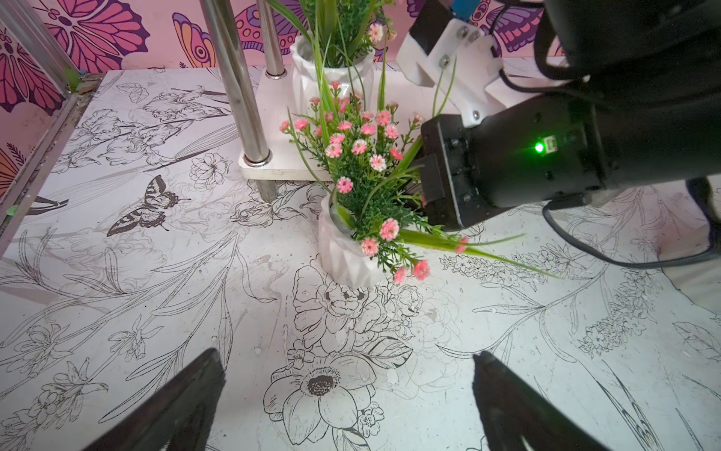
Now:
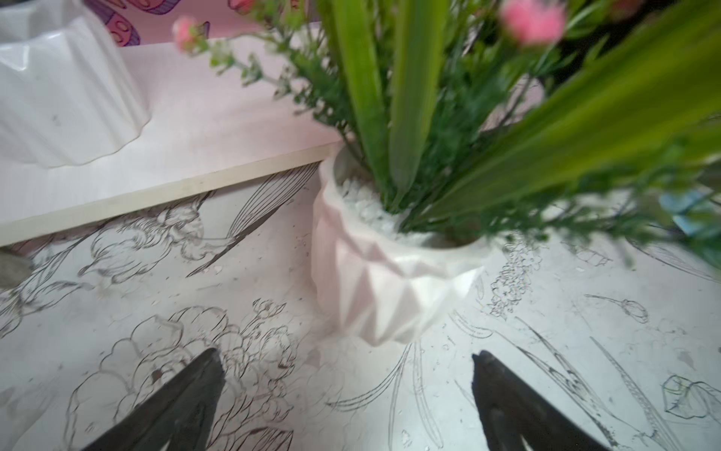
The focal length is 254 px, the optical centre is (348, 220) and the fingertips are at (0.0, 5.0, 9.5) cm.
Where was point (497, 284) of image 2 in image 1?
[592, 329]
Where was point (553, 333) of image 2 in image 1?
[636, 387]
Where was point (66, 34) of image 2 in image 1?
[363, 79]
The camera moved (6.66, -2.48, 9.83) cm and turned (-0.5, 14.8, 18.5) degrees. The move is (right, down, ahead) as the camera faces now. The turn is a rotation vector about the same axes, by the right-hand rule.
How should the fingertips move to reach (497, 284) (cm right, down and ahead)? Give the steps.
Match in image 1: (592, 329)
Lens distortion: small, but non-square pixels can throw off triangulation
Estimated depth ≈ 22.8 cm
Right of the camera ≈ 13.5 cm
Down from the camera ≈ 5.4 cm
From the fingertips = (right, down, depth) − fingertips = (13.5, 5.4, 22.8) − (0.0, 5.0, 9.5) = (13.5, 0.4, 13.3) cm
Between the fingers? no
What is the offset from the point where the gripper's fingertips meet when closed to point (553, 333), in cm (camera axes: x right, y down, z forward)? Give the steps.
Match in image 1: (636, 387)
Lens distortion: small, but non-square pixels can throw off triangulation
Estimated depth ≈ 21.0 cm
Right of the camera ≈ 17.0 cm
Down from the camera ≈ 8.8 cm
From the fingertips = (right, down, depth) − fingertips = (17.0, 8.8, 21.0) − (0.0, 5.0, 9.5) = (17.0, 3.8, 11.5) cm
Between the fingers? no
